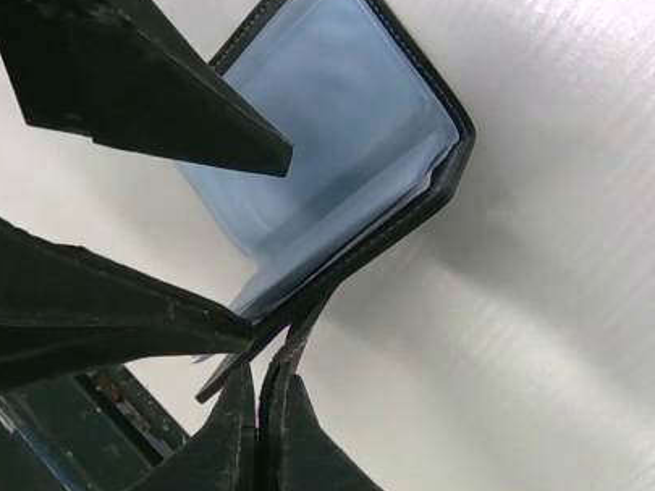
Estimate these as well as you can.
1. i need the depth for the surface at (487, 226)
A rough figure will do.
Roughly 217 mm.
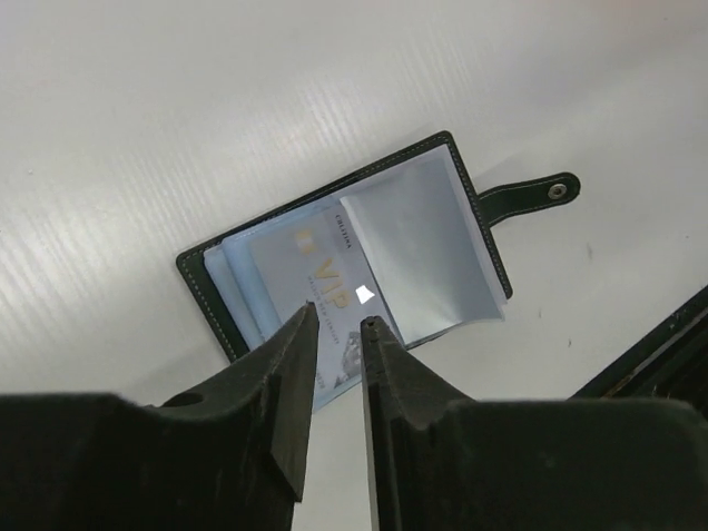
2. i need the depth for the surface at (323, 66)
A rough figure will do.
Roughly 232 mm.
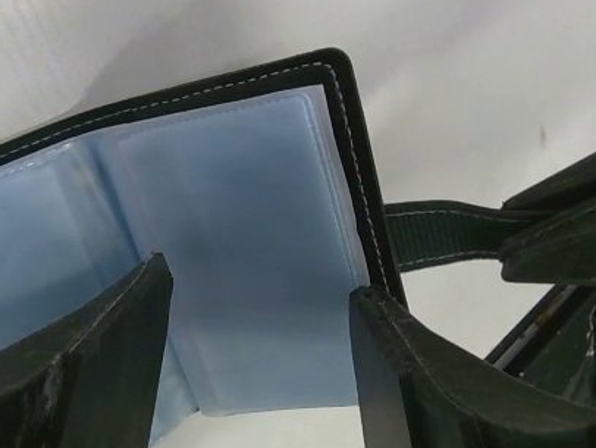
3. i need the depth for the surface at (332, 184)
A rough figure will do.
Roughly 137 mm.
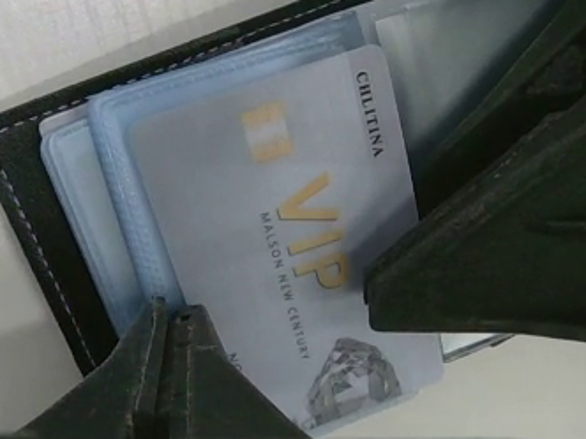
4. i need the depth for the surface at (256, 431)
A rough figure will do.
Roughly 78 mm.
